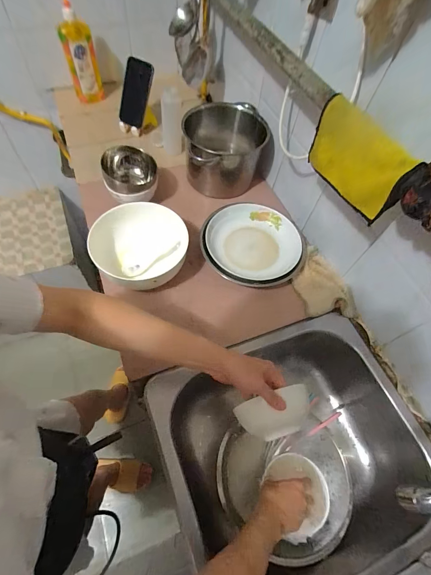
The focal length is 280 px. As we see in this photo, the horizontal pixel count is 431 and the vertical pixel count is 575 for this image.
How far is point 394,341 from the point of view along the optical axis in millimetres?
498

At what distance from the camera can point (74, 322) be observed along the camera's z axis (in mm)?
334

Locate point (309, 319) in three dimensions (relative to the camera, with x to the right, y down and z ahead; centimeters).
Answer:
(18.3, 6.4, 55.5)

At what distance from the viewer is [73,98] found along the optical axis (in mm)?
838

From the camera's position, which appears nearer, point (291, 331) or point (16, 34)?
point (291, 331)

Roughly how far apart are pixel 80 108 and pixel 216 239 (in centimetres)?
64.8

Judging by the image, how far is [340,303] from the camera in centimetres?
55.7

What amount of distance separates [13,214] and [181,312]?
0.95m

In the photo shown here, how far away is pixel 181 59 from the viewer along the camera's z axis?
85.8cm

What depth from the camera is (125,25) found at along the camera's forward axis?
701 millimetres

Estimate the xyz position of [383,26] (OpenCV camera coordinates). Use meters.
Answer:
(0.198, -0.307, 0.349)

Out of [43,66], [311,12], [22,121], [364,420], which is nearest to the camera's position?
[311,12]

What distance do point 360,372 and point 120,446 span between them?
0.95m

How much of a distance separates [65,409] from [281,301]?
0.52 meters

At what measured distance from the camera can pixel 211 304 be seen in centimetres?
55.1

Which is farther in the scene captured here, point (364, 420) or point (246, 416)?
point (364, 420)

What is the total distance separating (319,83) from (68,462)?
65.4cm

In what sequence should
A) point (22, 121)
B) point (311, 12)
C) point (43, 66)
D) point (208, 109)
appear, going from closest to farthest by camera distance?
point (311, 12), point (208, 109), point (43, 66), point (22, 121)

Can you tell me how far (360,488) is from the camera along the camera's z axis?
1.745 feet

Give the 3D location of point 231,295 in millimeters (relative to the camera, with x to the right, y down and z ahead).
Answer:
(32, 17, 568)

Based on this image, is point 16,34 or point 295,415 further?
point 16,34

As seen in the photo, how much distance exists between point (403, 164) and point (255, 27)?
0.40 meters

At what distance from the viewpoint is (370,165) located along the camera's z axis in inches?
14.63
